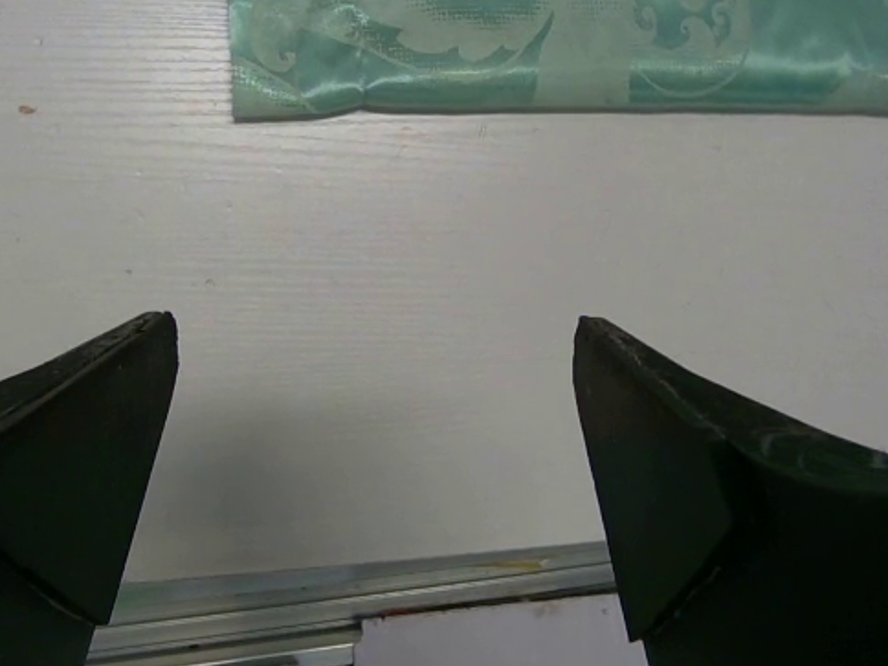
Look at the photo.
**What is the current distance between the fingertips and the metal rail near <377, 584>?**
23.5cm

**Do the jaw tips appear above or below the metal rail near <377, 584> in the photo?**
above

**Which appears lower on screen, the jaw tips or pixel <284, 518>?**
pixel <284, 518>

